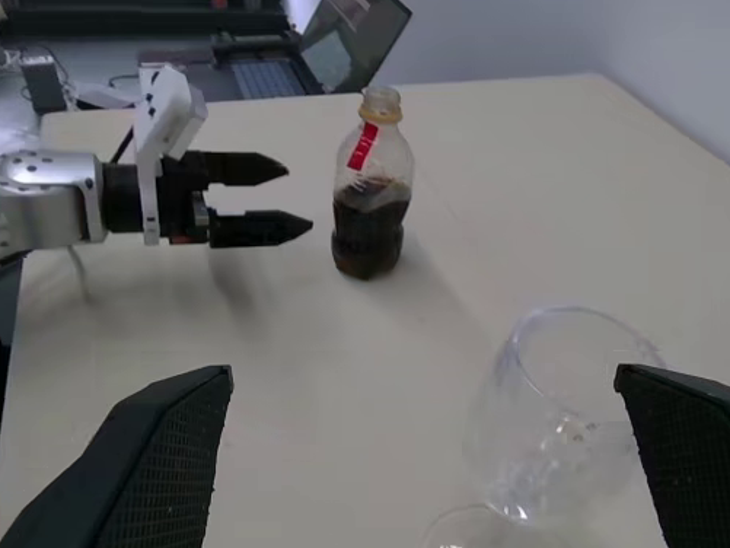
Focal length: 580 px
> Looking at the bottle, how wide is it (mm)? Roughly is fine. Digits only.
59
> The bottle length (mm)? Roughly is fine. Digits only.
151
